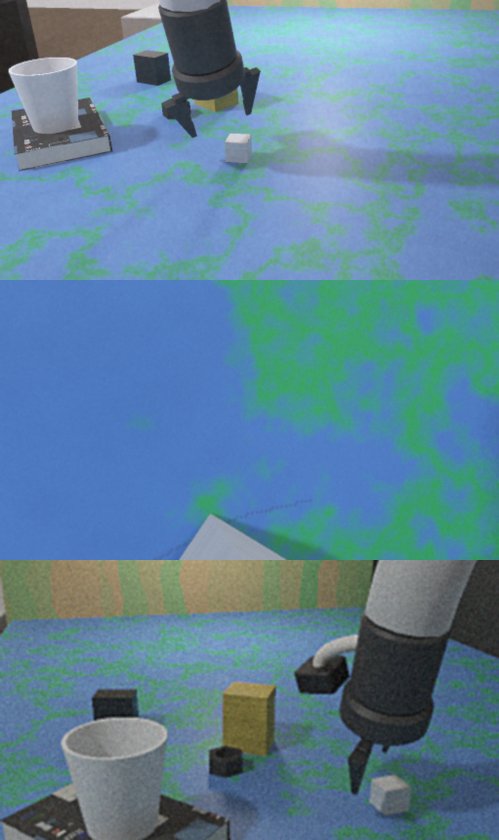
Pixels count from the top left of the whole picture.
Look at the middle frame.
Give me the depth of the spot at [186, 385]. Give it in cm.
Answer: 12.8cm
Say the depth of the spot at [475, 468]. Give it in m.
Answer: 0.151m
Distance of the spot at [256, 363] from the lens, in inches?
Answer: 5.2in
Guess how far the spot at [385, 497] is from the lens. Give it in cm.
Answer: 14.6cm
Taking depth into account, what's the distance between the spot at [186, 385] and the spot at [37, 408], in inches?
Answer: 1.1in
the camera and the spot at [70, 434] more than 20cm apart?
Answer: No
